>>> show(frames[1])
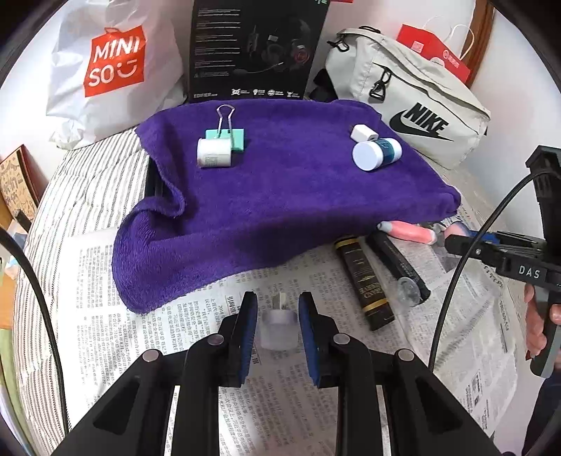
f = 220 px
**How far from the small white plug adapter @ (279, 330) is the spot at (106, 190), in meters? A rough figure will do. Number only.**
0.22

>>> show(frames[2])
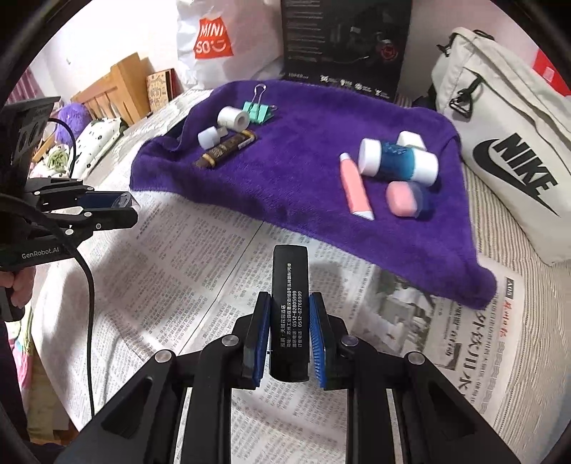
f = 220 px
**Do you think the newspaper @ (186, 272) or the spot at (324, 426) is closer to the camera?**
spot at (324, 426)

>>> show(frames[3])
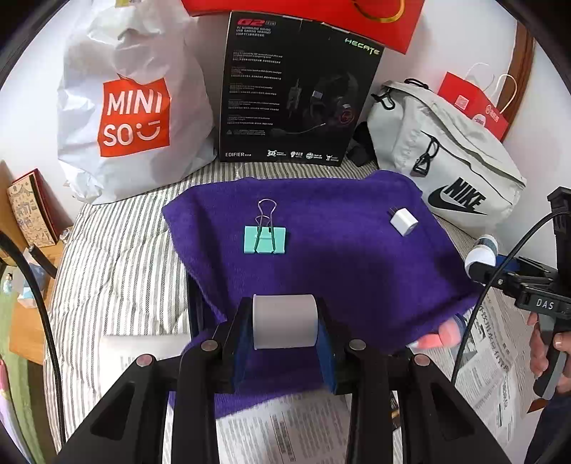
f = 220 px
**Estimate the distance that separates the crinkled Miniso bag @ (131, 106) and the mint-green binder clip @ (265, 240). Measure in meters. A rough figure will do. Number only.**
0.20

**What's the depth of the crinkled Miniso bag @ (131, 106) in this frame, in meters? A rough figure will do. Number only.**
0.14

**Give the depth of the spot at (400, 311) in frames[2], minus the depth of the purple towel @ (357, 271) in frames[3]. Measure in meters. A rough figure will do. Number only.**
-0.09

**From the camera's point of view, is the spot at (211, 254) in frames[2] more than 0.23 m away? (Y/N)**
N

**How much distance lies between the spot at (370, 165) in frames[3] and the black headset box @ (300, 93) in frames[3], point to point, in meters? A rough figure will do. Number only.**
0.22

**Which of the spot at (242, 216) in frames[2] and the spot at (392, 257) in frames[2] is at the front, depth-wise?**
spot at (392, 257) in frames[2]

